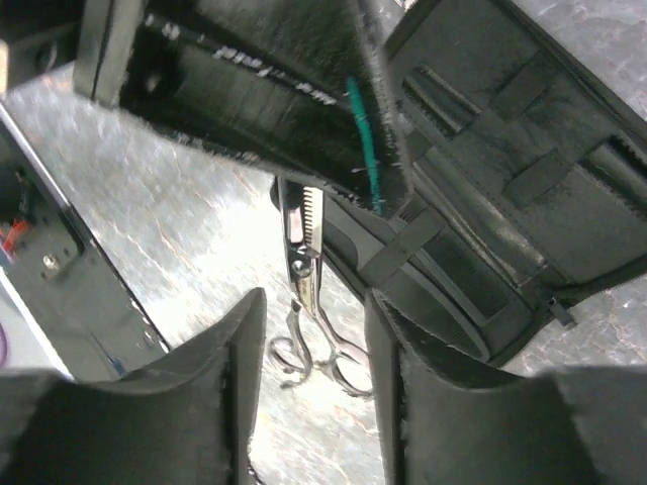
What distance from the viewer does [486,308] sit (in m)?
0.28

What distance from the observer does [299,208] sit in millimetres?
132

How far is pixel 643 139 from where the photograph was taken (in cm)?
22.4

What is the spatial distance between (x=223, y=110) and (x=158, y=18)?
0.085 ft

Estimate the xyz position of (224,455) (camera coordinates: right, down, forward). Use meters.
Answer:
(-0.021, 0.046, 0.085)

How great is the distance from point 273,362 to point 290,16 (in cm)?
30.6

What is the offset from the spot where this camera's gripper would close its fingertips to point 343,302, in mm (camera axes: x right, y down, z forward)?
(20, 28, 176)

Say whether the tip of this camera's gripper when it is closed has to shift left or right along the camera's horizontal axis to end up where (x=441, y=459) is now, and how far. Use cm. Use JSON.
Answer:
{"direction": "right", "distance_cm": 2.2}

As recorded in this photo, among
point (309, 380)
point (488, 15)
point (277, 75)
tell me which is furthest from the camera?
point (309, 380)

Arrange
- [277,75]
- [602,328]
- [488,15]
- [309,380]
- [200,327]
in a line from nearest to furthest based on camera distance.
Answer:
[277,75]
[488,15]
[602,328]
[309,380]
[200,327]

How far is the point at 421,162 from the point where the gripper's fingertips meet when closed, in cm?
17.9

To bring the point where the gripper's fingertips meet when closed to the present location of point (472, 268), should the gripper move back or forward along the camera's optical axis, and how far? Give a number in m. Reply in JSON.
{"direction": "forward", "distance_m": 0.137}

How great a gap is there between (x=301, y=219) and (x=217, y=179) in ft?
0.77

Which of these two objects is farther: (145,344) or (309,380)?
(145,344)

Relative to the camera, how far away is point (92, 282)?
39.3cm

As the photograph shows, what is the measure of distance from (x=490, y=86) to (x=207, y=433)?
0.858 feet

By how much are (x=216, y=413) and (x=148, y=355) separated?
1.131ft

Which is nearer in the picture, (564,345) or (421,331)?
(421,331)

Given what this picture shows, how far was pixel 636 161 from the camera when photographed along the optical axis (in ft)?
0.74

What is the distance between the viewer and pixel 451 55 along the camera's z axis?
0.26 meters

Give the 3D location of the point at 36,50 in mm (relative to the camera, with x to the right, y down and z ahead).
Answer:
(-51, -34, 70)

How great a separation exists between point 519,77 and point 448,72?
45 millimetres

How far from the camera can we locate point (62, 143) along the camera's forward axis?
39.3cm

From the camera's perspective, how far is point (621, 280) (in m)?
0.24

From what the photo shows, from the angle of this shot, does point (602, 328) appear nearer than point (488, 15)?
No

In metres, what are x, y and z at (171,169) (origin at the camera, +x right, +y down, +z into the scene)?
(-0.137, -0.068, 0.360)

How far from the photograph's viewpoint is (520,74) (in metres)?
0.24
